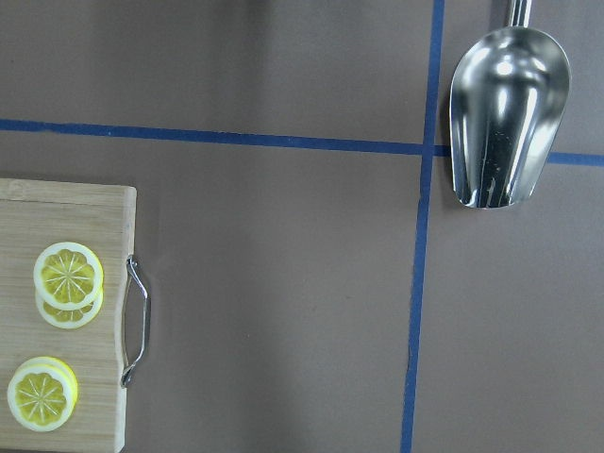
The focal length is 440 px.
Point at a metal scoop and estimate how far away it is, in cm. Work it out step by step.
Pixel: (511, 85)
Endpoints: (476, 207), (527, 27)
Apparent size = √((527 - 476)² + (207 - 27)²) = 187 px
Real size ≈ 14.6 cm
Depth = focal length × real size / apparent size = 440 × 14.6 / 187 = 34.4 cm
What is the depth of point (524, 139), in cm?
35.4
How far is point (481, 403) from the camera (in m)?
0.396
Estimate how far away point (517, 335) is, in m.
0.394
